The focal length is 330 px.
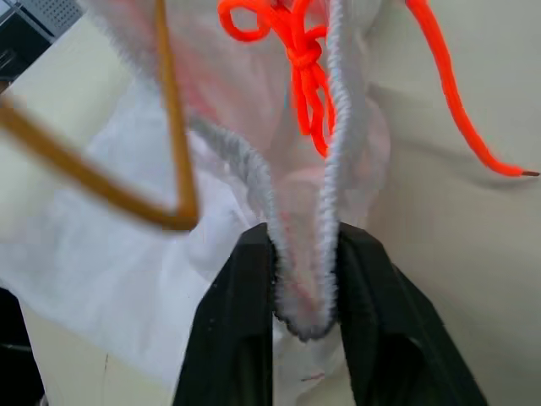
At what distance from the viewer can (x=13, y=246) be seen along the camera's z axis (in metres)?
0.258

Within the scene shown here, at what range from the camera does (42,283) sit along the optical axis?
0.225 metres

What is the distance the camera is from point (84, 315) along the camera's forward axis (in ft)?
0.646

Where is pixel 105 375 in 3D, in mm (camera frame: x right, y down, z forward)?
(-85, 90, 172)

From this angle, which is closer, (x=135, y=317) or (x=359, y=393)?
(x=359, y=393)

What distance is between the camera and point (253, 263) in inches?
2.67

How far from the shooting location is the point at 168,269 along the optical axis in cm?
18.8

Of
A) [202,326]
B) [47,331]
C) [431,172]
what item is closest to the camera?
[202,326]

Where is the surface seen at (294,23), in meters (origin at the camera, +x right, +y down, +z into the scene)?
(0.009, -0.057, 0.105)

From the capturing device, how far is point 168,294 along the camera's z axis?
0.180 metres

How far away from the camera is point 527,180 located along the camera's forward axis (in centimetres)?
13.4

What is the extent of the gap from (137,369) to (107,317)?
3.9 centimetres

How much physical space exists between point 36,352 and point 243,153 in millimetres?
203

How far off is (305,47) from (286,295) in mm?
79

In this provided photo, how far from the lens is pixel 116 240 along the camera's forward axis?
0.216 metres

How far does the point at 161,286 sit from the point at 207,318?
132mm

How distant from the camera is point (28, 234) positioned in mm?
258

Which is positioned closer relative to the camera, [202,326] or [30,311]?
[202,326]

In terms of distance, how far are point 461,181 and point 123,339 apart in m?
0.184

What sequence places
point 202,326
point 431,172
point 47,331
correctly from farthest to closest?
point 47,331, point 431,172, point 202,326

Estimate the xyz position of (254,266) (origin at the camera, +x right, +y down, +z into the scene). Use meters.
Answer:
(-0.003, 0.013, 0.067)

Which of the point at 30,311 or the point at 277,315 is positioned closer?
the point at 277,315

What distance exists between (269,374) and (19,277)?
0.254 metres
